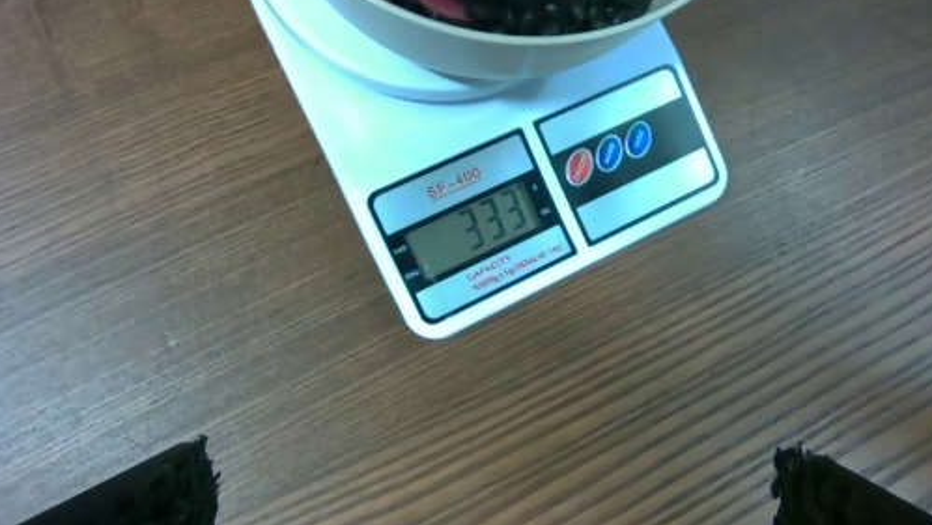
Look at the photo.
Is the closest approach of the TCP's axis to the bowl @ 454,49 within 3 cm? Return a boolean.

false

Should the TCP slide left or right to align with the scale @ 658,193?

right

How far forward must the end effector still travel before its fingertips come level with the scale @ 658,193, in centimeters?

approx. 17.3 cm

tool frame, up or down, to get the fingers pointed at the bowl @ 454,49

up

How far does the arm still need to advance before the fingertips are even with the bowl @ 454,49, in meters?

approx. 0.109 m

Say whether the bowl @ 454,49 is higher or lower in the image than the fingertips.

higher

